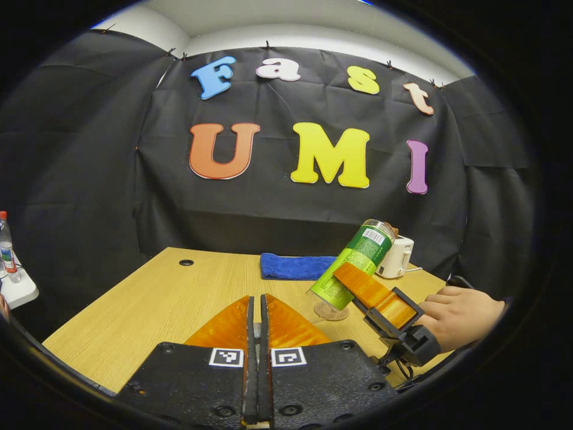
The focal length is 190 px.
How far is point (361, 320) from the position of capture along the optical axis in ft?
1.166

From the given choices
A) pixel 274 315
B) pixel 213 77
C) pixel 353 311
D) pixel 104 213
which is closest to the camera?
pixel 274 315

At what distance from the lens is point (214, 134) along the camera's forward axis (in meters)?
0.724

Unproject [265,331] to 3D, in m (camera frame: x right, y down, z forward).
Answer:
(-0.008, 0.073, 0.087)

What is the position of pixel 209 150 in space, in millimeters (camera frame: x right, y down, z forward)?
(-318, -318, 720)

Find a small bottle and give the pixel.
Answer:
(5,242)

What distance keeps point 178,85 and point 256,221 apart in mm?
933

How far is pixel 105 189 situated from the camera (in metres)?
0.493

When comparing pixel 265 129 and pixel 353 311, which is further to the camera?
pixel 265 129

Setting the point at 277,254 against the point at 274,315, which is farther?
the point at 277,254

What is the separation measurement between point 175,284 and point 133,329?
218mm

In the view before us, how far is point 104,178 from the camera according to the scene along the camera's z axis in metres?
0.479

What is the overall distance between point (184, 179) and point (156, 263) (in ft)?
1.345

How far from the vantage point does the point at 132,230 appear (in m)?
0.649

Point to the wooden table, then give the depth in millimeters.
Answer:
[159,304], 310 millimeters

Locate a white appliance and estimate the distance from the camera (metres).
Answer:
[397,257], 0.552 metres

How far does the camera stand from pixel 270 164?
0.732 metres

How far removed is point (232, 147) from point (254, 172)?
16.2 centimetres

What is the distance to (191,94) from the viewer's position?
70.3 cm

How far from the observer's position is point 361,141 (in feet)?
2.408
